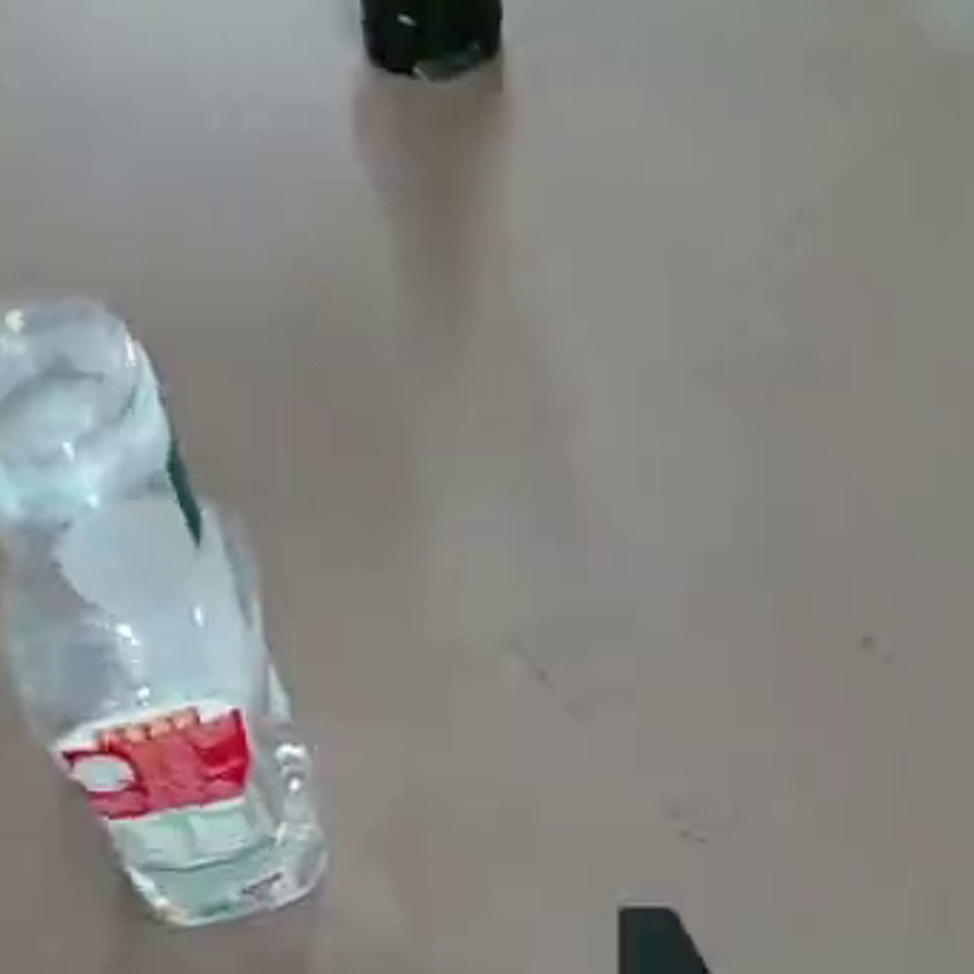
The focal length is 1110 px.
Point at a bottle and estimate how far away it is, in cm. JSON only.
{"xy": [147, 681], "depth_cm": 23.8}
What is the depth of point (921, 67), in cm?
62.1
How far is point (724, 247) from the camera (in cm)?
52.9
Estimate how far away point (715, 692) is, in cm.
36.9
